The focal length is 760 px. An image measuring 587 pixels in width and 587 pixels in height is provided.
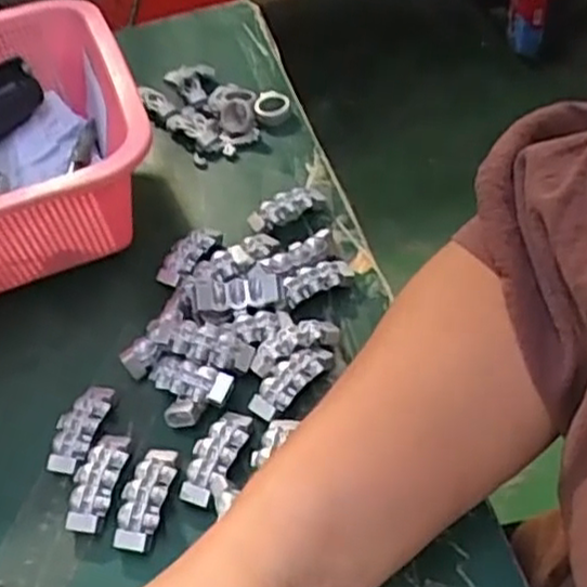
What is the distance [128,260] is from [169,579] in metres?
0.270

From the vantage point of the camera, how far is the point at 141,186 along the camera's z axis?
1.657 ft

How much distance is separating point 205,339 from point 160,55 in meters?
0.317

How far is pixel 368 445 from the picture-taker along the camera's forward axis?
27.1 centimetres

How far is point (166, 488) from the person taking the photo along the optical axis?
1.112ft

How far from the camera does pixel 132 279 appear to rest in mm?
463

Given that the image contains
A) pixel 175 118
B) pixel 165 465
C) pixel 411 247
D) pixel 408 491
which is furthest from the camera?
pixel 411 247

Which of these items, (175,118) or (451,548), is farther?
(175,118)

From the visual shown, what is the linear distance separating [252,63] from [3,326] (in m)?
0.280

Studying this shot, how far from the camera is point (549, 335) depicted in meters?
0.302

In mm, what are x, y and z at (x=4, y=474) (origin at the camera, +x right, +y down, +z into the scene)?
(-139, 88, 369)

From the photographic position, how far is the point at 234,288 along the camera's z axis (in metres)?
0.408

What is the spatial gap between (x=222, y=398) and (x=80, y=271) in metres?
0.148

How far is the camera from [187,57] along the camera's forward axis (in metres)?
0.597

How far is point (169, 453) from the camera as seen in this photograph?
355mm

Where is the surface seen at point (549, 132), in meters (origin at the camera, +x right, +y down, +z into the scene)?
(0.114, -0.072, 0.339)

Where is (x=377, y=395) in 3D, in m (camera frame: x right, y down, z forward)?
(0.031, 0.038, 0.283)

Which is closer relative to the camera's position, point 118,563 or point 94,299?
point 118,563

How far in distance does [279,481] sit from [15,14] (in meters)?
0.409

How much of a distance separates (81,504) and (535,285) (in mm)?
218

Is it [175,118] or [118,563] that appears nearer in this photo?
[118,563]

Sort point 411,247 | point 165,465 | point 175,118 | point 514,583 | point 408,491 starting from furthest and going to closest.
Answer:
point 411,247 → point 175,118 → point 165,465 → point 514,583 → point 408,491

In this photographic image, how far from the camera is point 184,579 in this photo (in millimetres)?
225
